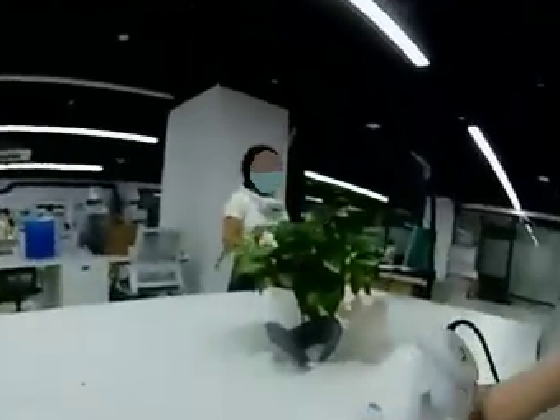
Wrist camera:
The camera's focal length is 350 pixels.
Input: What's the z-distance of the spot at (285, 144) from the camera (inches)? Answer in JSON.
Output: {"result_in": 135.3}
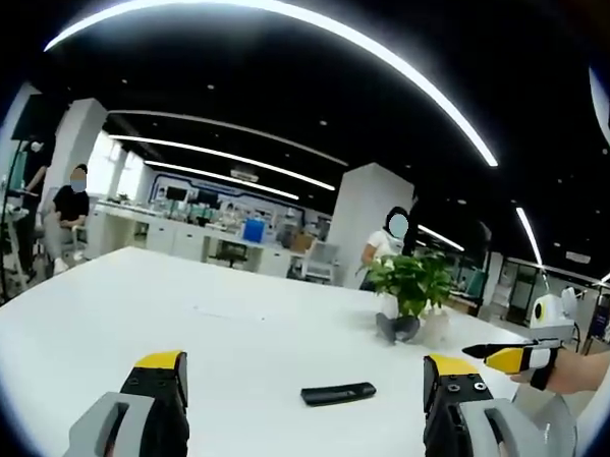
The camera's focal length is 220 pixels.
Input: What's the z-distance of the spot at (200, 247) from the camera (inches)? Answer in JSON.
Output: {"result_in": 89.2}
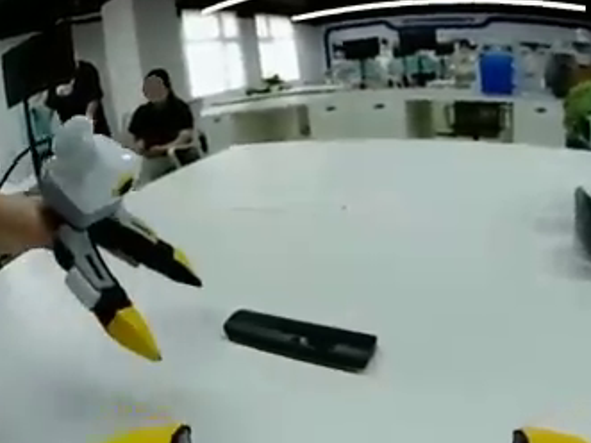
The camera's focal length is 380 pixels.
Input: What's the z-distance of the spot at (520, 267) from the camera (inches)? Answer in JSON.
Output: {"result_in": 15.0}
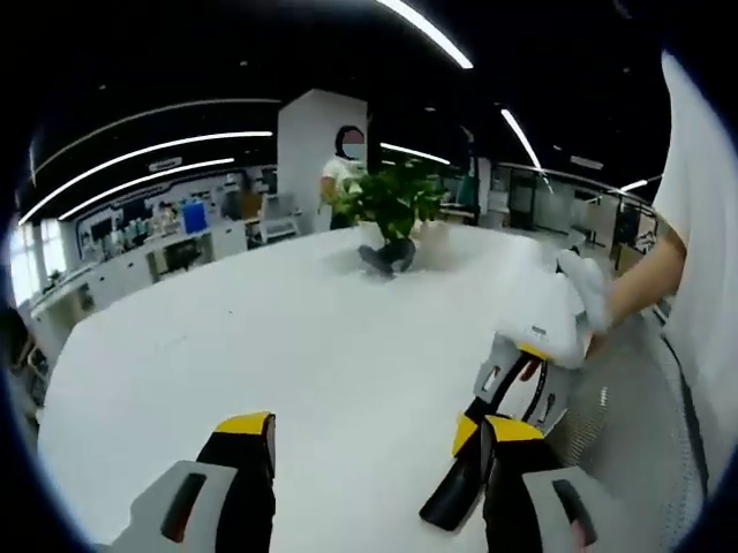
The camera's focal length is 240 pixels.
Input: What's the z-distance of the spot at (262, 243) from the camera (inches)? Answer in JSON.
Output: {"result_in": 92.4}
